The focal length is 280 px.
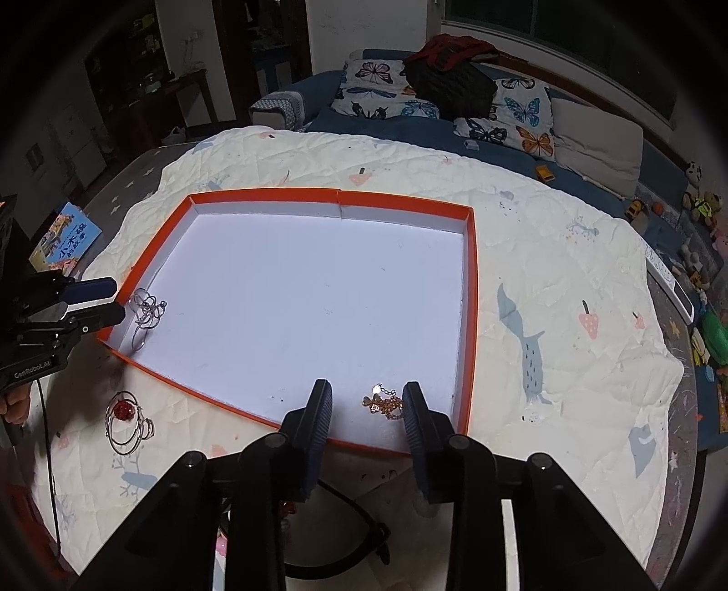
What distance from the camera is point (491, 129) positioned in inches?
39.79

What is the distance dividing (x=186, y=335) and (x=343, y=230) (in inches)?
6.32

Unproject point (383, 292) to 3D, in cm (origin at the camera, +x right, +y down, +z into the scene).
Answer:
(1.3, -1.6, 20.1)

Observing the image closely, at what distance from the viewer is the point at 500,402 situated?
159 mm

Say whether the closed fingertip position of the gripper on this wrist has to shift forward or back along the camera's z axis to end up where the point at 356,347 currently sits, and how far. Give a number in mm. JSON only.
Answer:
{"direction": "forward", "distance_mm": 52}

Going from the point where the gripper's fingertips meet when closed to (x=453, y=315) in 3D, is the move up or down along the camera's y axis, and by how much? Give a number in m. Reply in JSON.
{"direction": "up", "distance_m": 0.036}

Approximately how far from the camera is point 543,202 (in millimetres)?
267

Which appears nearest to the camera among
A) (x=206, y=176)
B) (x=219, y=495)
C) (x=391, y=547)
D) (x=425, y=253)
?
(x=219, y=495)

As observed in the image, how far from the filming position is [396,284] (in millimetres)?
204

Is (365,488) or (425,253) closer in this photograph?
(365,488)

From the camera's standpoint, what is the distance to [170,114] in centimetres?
173.1

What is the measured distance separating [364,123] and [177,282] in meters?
1.292

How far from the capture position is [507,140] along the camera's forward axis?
39.43 inches

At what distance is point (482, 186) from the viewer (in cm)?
27.7

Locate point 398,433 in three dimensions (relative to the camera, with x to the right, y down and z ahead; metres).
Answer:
(0.019, 0.069, 0.151)

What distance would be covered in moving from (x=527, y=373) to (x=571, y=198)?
11.01 inches

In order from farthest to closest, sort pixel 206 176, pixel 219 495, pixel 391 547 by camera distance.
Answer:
pixel 206 176 > pixel 391 547 > pixel 219 495

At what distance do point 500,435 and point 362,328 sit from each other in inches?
4.54

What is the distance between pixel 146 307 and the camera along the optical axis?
0.683ft

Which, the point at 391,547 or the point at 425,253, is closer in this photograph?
the point at 391,547

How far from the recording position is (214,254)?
0.769 ft

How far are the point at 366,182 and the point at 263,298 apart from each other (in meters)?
0.165

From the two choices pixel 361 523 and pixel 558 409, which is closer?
pixel 361 523

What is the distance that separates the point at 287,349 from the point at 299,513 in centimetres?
10.7

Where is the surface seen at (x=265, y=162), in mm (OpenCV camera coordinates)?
(-132, -201, 313)

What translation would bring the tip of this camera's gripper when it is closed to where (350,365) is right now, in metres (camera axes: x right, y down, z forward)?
(-0.010, -0.004, 0.046)

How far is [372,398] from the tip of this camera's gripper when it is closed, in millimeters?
37
